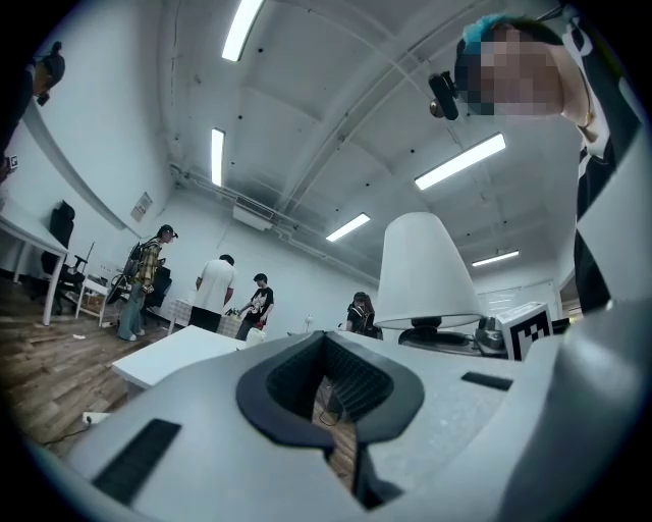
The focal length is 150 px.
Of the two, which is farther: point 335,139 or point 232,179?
point 232,179

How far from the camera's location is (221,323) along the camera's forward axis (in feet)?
5.731

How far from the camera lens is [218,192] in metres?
2.817

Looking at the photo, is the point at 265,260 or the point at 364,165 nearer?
the point at 364,165

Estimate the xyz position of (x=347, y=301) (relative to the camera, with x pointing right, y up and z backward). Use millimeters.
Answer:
(675, -1281, -4628)

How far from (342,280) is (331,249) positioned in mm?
1035

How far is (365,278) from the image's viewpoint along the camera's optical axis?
5.173 meters

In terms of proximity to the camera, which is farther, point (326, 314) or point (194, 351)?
point (326, 314)

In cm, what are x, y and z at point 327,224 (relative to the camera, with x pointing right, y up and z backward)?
(4.1, 97.0, -417.0)

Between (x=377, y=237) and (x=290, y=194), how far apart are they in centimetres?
259.0

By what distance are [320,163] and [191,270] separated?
3.449 m

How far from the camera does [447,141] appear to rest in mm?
1545

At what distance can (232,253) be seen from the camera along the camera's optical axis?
10.722 feet

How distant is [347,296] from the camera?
467.0 centimetres

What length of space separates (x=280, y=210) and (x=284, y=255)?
1.142 meters

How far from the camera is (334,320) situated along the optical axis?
426.3cm

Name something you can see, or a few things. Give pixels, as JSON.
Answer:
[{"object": "lamp", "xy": [428, 270]}]

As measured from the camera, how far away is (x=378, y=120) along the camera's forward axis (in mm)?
1603
